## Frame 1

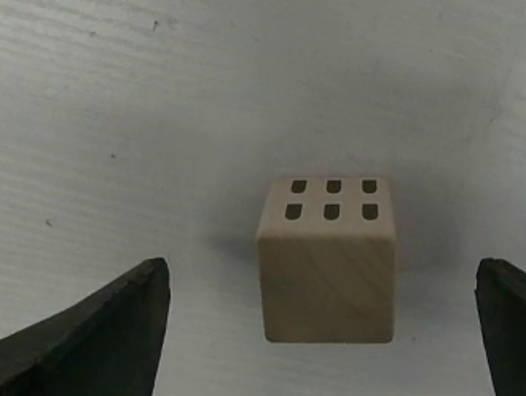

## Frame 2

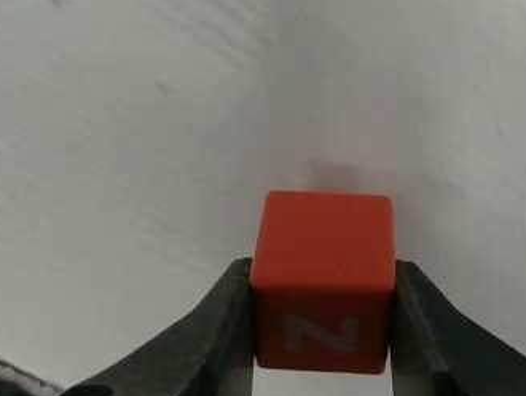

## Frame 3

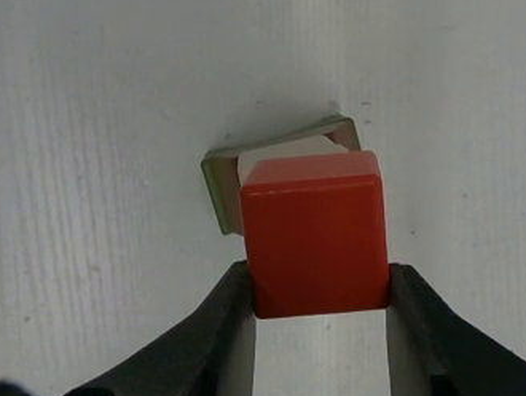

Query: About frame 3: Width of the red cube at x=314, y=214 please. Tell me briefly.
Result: Something like 0.030 m.
